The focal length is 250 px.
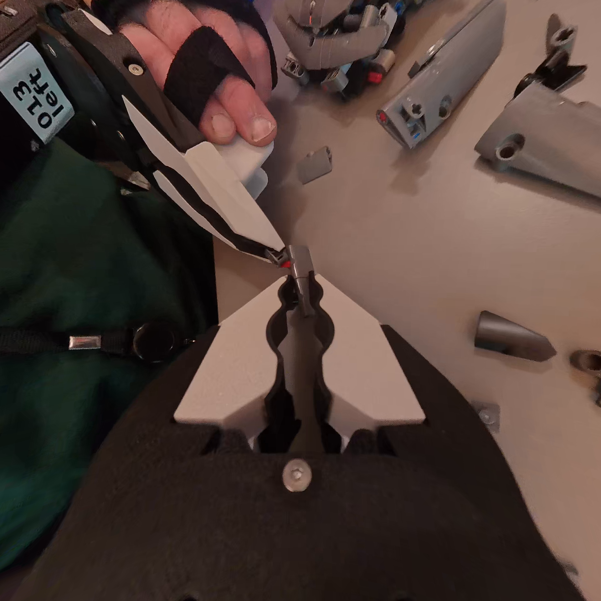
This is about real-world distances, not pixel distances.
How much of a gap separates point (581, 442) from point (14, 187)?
0.335 metres

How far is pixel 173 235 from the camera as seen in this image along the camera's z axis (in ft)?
0.758

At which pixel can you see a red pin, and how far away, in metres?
(286, 264), 0.154 metres

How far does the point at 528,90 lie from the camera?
93mm

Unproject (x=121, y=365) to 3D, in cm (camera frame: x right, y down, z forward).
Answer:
(-12.4, 4.5, 17.5)

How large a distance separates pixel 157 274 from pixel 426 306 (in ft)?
0.616

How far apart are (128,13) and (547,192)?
8.30 inches

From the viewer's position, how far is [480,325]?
98 mm

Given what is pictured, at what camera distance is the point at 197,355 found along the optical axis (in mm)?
81

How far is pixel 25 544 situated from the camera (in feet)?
0.486

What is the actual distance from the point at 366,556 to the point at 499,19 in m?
0.193

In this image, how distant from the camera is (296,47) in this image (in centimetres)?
16.5

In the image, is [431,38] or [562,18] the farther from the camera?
[431,38]

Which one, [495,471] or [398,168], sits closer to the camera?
[495,471]

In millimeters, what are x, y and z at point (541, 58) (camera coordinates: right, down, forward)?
(101, -102, 106)

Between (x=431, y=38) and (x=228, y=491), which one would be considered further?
(x=431, y=38)

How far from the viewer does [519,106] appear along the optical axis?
9.5 centimetres

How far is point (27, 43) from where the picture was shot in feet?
0.420
